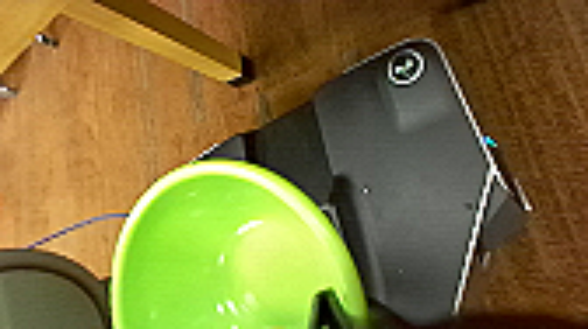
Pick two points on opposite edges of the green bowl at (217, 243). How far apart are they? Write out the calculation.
True size ≈ 9.6 cm
Edge pixels: (117, 243), (341, 243)
Apparent size = 341 - 117 = 224 px
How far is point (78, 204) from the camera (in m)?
1.68
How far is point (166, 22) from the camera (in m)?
0.75
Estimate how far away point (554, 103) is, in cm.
60.5
